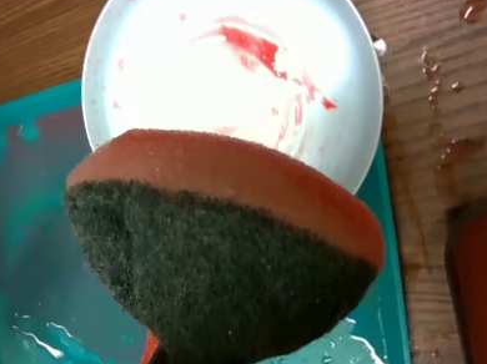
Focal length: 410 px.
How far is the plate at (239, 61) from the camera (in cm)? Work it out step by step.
Real size ≈ 17.8 cm
Edges: (88, 47), (381, 95)
Apparent size = √((381 - 88)² + (95 - 47)²) = 297 px
Distance = focal length × real size / apparent size = 410 × 17.8 / 297 = 24.6 cm
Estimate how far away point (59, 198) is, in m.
0.344
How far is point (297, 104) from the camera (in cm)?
24.2
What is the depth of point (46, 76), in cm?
32.2
